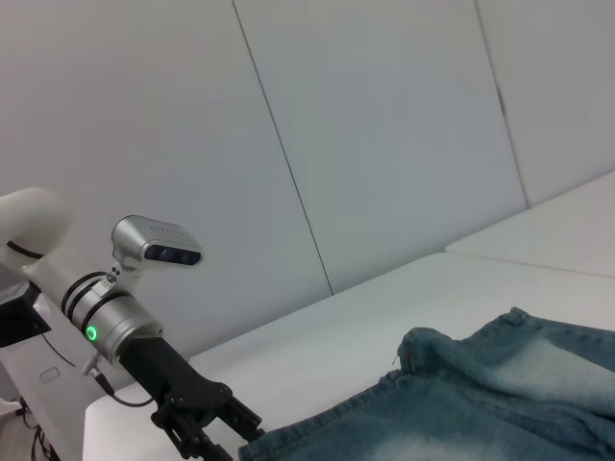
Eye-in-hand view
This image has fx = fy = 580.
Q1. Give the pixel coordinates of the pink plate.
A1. This image doesn't seem to have a pink plate in it.

Q2. Tell me how far it is between the point at (224, 295) and the point at (148, 59). Give it in centimeters. A rough figure will do.
A2. 36 cm.

Q3. Find a green light and give the pixel.
A3. (92, 334)

